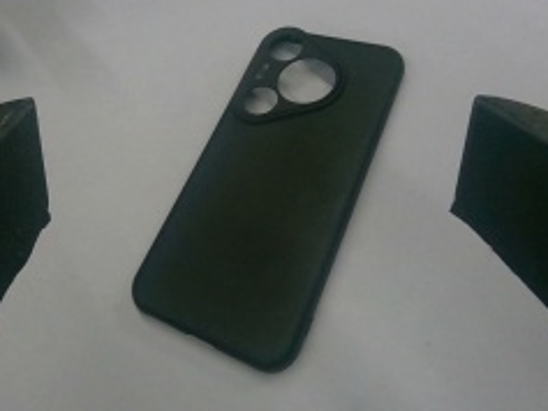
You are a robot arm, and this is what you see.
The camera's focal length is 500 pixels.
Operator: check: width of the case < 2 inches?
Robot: No
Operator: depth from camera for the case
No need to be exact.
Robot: 9 inches
